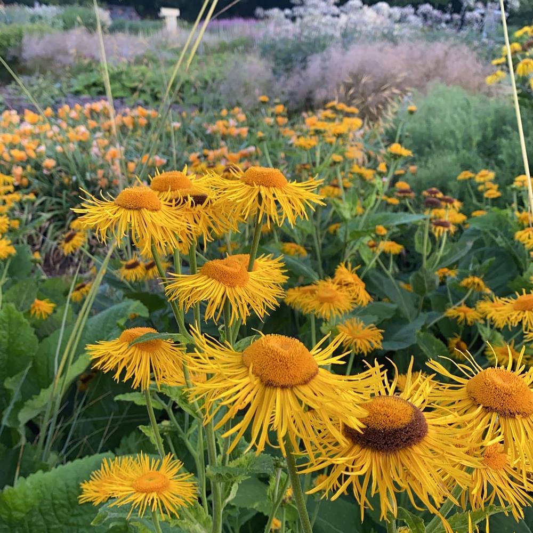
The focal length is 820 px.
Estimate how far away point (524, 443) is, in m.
0.43
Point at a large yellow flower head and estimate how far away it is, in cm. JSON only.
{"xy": [275, 388], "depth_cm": 41.2}
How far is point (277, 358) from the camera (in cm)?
41.4
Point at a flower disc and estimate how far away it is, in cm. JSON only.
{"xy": [390, 425], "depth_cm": 40.7}
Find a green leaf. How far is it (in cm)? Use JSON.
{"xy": [138, 399], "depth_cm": 64.9}
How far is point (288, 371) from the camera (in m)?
0.41
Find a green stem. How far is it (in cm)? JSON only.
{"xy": [154, 423], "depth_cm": 54.9}
